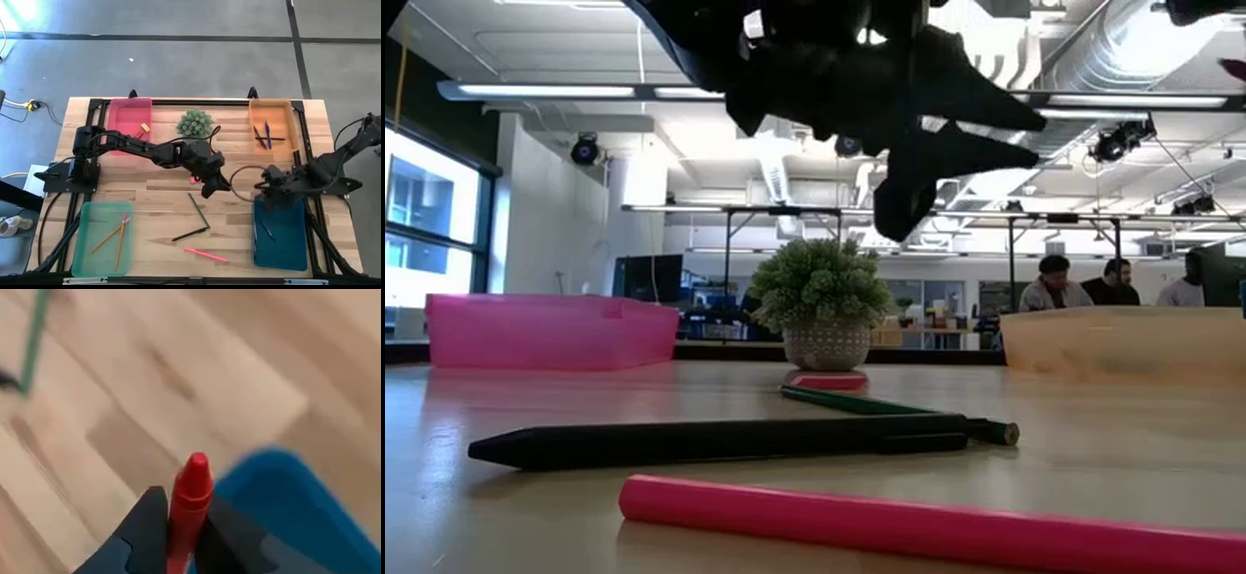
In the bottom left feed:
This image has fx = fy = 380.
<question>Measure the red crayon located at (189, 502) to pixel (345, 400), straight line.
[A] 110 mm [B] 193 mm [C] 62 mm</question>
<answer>[B] 193 mm</answer>
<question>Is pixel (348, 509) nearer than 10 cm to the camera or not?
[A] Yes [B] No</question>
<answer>[B] No</answer>
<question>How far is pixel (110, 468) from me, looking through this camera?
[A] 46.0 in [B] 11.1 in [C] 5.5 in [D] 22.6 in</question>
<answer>[B] 11.1 in</answer>
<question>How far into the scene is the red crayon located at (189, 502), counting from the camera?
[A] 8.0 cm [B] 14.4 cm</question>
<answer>[A] 8.0 cm</answer>
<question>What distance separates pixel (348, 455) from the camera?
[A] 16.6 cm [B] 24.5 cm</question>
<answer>[B] 24.5 cm</answer>
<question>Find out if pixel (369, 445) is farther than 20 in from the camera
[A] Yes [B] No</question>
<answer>[B] No</answer>
